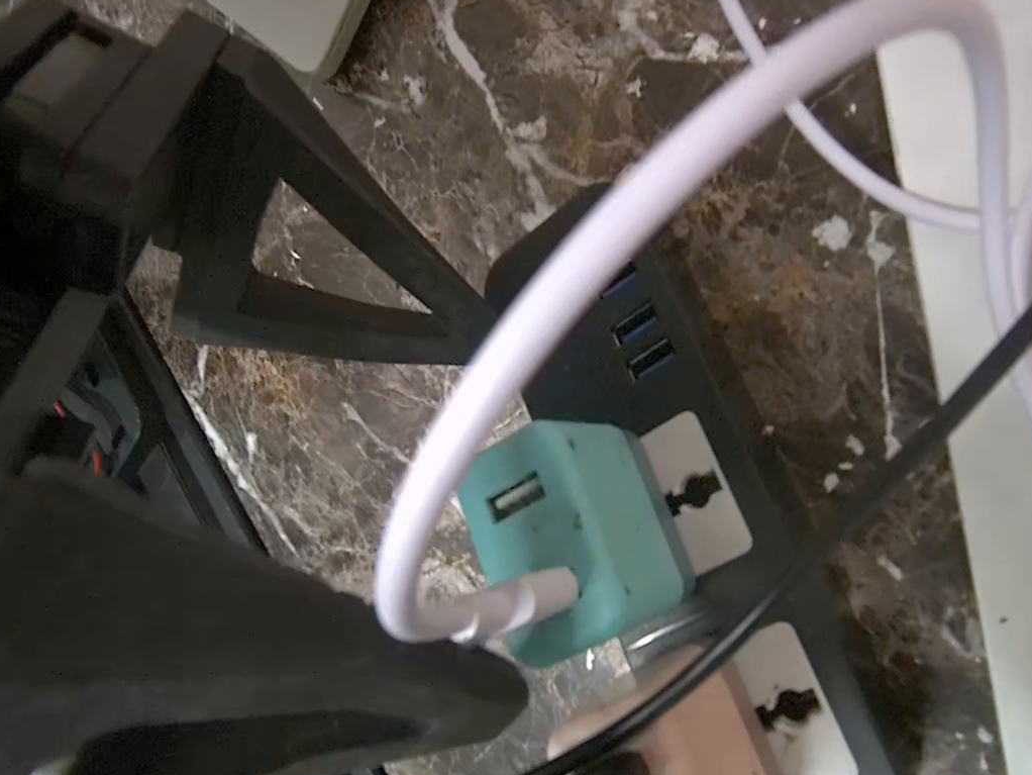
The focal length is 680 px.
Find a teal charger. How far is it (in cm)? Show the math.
Position in the image: (558, 496)
Edge pixels: (531, 423), (611, 636)
Span in the image = √((611 - 531)² + (636 - 423)²) = 228 px
Actual span ≈ 3.9 cm
Depth = focal length × actual span / span in the image = 680 × 3.9 / 228 = 11.6 cm
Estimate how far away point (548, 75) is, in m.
0.21
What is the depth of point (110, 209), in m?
0.10
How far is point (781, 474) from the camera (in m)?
0.17
